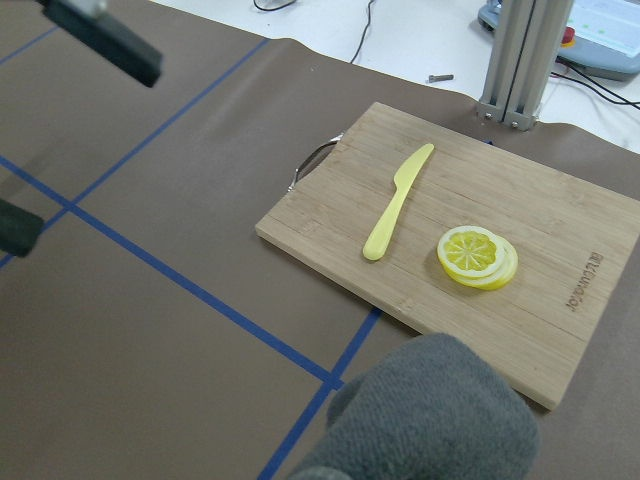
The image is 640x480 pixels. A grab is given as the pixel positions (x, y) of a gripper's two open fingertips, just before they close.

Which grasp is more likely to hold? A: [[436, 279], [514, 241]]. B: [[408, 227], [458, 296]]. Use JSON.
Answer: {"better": "A", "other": "slips"}

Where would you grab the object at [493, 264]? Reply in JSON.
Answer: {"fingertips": [[428, 250], [524, 276]]}

